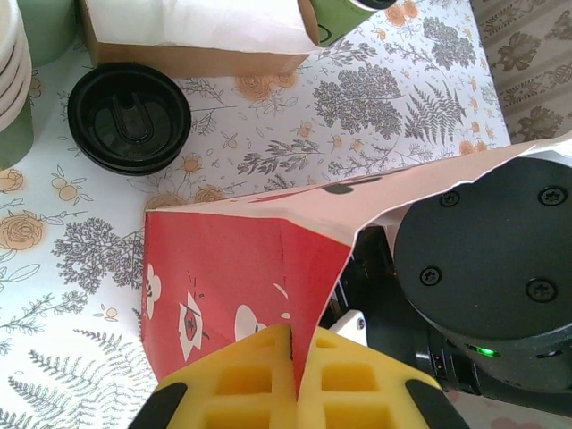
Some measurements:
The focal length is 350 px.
Operator: If each half of the frame held a separate inventory, which half's inventory, left or right, would contain the round black lid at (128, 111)?
Robot: left
Operator: If the camera turned toward the round black lid and badly overshot, from which edge of the view would the round black lid leave, right or left?
Robot: right
